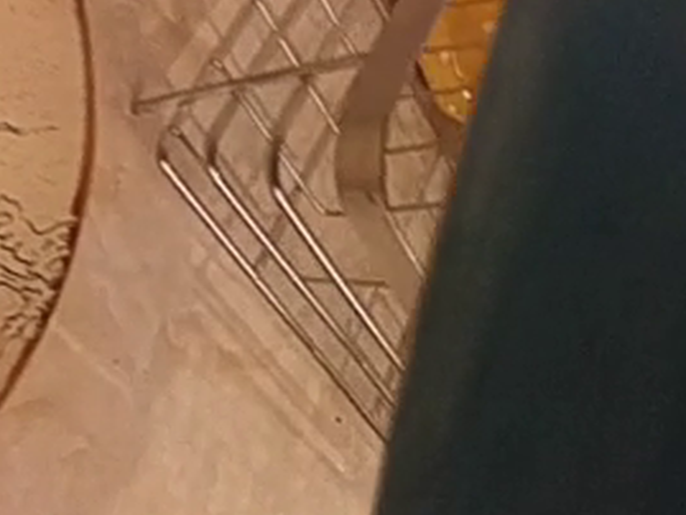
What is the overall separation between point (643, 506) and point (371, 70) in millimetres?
169

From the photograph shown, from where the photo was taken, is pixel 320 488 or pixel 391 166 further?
pixel 320 488

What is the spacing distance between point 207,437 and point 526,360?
0.941 feet

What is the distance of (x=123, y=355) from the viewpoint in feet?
0.971

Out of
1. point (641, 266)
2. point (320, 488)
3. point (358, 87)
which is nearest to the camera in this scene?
point (641, 266)

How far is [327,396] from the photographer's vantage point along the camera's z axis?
0.403 metres

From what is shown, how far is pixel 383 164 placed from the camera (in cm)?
21.0

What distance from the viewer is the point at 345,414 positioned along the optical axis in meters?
0.419

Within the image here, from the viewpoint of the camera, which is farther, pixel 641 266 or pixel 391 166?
pixel 391 166

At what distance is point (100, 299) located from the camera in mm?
285

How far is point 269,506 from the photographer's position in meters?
0.371

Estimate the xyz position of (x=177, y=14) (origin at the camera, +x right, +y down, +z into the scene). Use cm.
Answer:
(-5.8, -8.3, 30.0)

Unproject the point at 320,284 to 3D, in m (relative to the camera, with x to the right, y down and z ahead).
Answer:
(-0.010, 0.012, 0.391)

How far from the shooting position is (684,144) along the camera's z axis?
0.193 ft

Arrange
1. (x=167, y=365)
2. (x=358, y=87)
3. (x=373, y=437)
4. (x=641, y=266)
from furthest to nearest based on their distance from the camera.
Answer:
(x=373, y=437), (x=167, y=365), (x=358, y=87), (x=641, y=266)

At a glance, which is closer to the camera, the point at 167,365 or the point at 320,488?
the point at 167,365

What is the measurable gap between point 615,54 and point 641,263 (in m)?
0.015

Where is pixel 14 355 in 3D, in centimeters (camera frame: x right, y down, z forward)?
(-8.8, 2.5, 22.8)

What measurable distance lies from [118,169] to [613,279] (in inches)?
9.68

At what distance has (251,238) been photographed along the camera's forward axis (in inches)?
13.67

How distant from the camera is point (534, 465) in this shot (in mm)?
63

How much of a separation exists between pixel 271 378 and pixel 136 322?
3.28 inches
